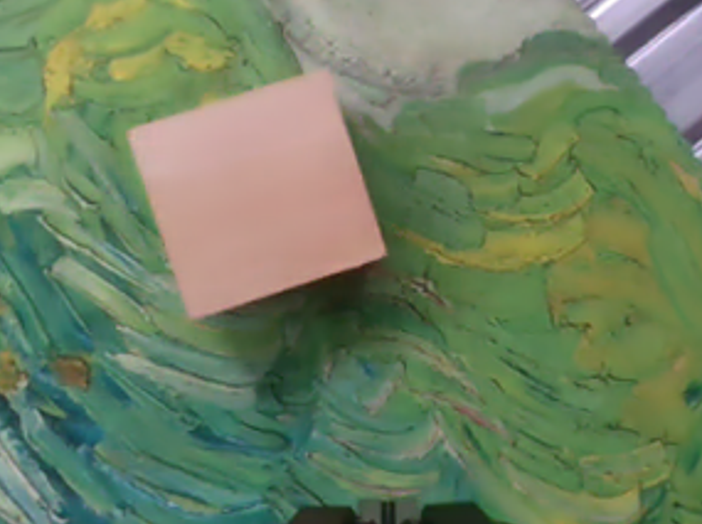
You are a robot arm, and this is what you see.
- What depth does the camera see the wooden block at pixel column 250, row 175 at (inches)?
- 12.5 in.
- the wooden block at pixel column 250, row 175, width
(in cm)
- 5.9 cm.
